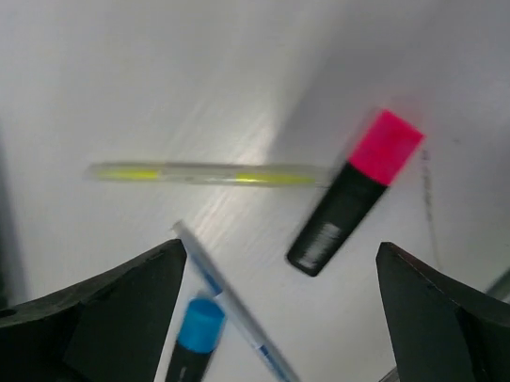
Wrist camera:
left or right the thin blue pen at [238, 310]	left
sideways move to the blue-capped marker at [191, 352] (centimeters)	6 left
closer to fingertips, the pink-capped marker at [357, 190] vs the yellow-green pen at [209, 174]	pink-capped marker
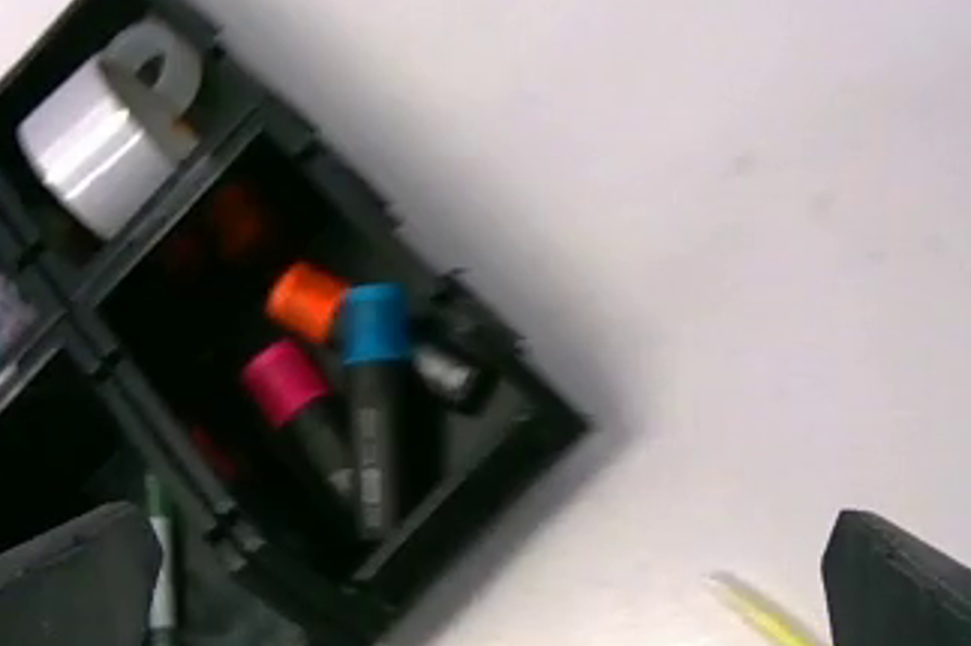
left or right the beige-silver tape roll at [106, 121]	left
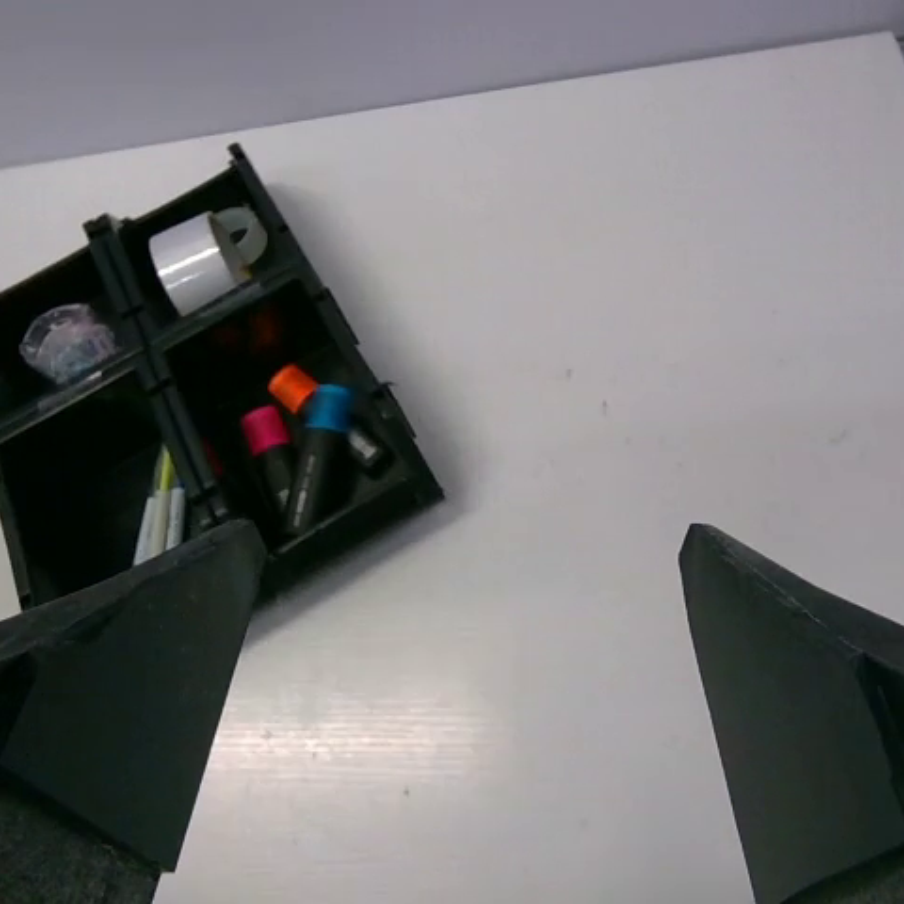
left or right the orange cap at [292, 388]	left
